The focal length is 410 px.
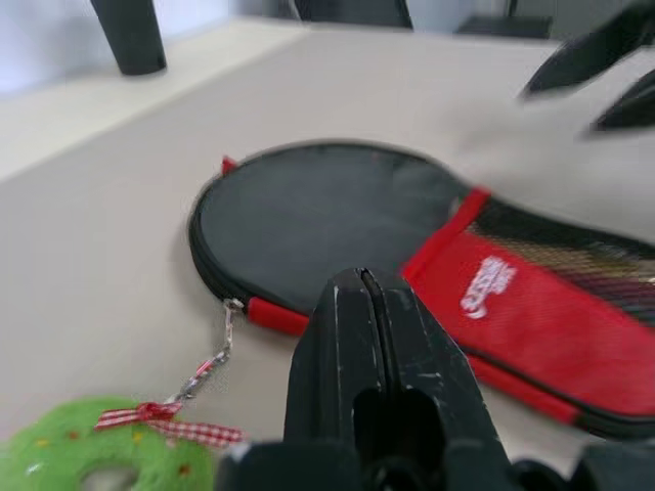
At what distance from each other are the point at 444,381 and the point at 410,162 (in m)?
0.273

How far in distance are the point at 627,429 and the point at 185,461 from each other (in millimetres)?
168

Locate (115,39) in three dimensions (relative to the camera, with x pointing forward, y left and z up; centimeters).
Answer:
(59.1, 31.4, 30.4)

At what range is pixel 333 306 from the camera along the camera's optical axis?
2.85 inches

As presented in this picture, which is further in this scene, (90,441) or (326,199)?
(326,199)

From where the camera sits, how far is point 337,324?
68 mm

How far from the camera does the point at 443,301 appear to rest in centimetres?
20.0

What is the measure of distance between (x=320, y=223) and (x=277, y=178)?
0.065 m

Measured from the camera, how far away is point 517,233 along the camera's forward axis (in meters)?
0.242

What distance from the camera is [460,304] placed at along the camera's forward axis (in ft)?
0.650

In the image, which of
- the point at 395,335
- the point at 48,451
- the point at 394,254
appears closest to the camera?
the point at 395,335

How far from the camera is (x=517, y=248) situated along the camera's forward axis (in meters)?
0.231

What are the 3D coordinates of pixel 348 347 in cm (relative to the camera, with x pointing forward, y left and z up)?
(6.4, -0.3, -1.6)

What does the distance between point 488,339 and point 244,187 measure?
19.3 centimetres

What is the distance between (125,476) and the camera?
0.492ft

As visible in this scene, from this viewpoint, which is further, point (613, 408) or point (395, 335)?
point (613, 408)

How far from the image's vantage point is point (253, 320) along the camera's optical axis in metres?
0.206

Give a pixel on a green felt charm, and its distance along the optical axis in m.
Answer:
(72,454), 0.154 m
